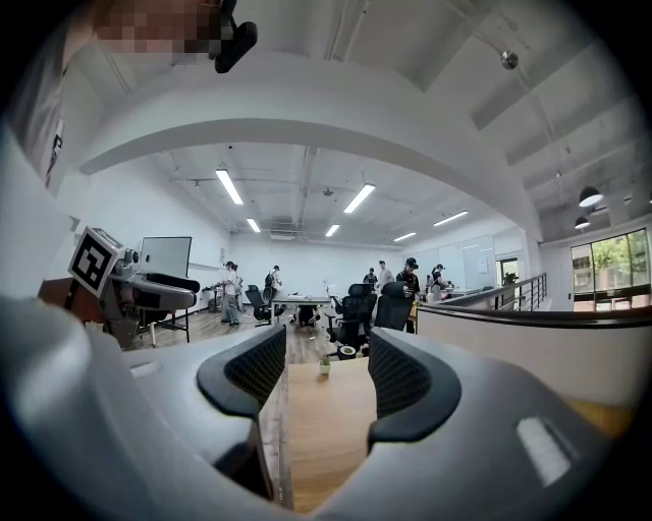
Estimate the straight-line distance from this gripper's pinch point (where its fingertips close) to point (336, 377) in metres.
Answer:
0.689

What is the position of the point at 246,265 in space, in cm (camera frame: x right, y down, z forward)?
(-296.8, 37.5, 536.7)

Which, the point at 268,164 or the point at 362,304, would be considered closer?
the point at 362,304

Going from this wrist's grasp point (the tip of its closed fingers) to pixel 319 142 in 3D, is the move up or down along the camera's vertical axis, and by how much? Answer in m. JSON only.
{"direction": "up", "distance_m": 0.873}

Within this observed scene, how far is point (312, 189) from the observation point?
3852mm

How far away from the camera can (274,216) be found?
17.161 ft

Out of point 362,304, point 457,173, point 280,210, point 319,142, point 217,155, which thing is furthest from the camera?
point 280,210

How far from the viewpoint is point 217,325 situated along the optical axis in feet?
10.250

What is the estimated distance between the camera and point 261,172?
9.951 feet

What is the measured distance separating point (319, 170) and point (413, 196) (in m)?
2.874

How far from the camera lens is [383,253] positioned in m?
5.940

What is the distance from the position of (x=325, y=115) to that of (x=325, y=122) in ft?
0.274

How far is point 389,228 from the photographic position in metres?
5.988

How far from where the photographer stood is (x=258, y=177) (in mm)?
3178

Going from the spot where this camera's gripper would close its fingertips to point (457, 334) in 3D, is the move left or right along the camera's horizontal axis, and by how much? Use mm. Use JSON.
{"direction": "right", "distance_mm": 679}

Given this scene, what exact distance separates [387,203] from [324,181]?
2134 mm

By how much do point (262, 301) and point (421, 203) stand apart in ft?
17.650

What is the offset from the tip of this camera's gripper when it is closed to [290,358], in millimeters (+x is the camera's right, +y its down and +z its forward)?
(-508, 1497, 1903)

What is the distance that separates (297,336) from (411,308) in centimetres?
249.3

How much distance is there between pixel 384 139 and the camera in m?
0.916

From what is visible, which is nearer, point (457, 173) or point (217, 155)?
point (457, 173)

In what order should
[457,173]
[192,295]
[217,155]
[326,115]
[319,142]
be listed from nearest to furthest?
[192,295], [326,115], [319,142], [457,173], [217,155]

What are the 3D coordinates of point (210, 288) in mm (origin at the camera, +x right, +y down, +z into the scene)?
(-3688, 1075, 4201)

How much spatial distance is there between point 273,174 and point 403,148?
297.2 cm

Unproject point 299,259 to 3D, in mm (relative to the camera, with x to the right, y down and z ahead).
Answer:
(-966, 179, 5562)

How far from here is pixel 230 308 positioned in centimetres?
343.3

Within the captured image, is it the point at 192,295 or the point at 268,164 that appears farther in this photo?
the point at 268,164
